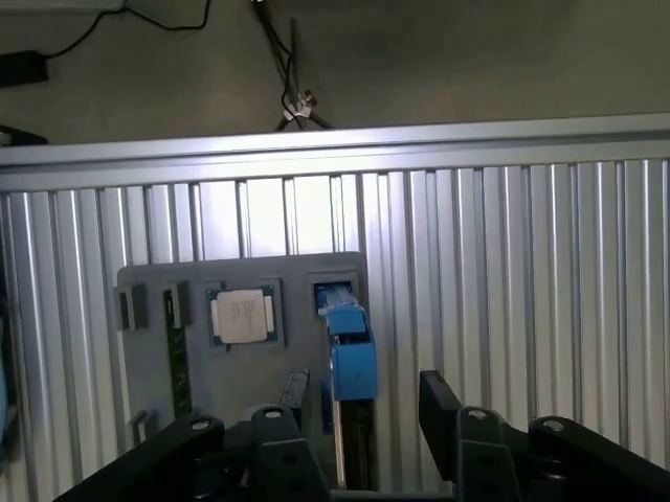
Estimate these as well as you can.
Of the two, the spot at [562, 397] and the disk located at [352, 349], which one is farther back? the spot at [562, 397]
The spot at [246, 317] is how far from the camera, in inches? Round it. 13 in
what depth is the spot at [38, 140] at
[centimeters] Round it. 114 cm
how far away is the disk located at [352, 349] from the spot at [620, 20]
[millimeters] 1388 mm
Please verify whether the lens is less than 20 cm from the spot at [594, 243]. no
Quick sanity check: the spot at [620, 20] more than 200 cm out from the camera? no
